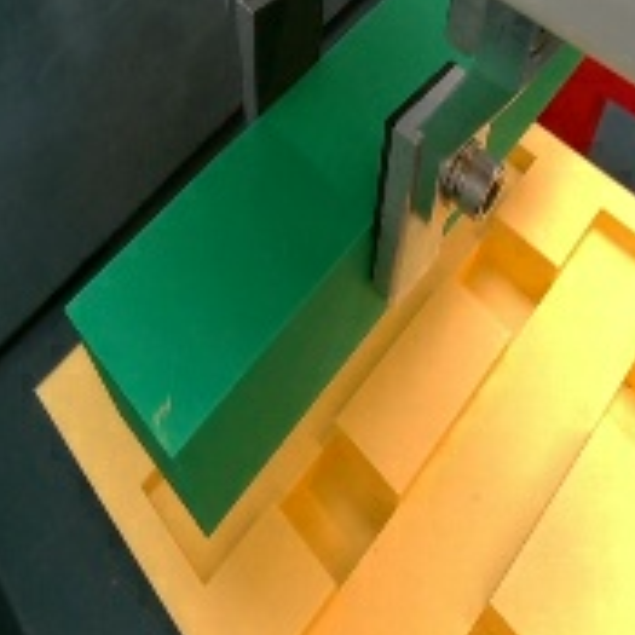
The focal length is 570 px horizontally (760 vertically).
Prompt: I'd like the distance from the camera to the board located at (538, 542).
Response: 20.0 centimetres.

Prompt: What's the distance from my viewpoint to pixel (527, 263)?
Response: 25.5 centimetres.

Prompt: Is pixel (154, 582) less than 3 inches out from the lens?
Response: No.

